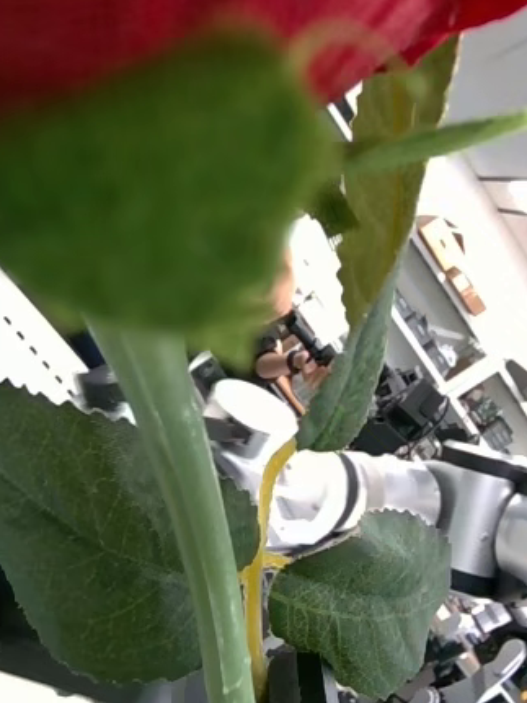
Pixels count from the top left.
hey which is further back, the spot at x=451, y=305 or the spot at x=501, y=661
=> the spot at x=451, y=305
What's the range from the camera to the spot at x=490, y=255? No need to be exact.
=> 5.6 meters
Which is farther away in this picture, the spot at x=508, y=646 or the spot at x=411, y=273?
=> the spot at x=411, y=273
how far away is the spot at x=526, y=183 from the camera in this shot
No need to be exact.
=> 4.9 meters
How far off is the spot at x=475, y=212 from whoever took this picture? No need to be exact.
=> 5.5 meters
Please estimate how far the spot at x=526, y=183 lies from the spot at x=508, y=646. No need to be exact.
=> 3.8 meters
